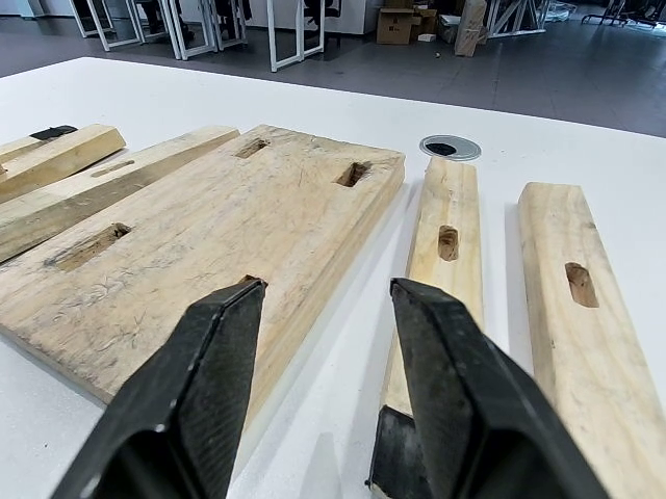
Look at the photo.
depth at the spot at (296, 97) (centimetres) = 43.4
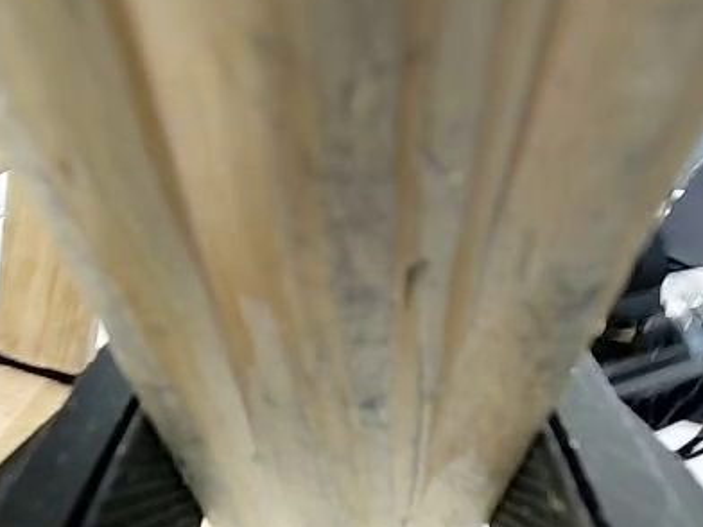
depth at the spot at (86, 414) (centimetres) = 6.4
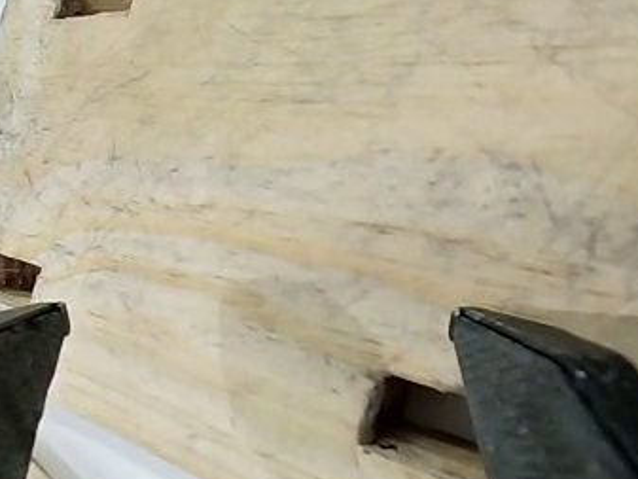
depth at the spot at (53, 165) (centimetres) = 16.6
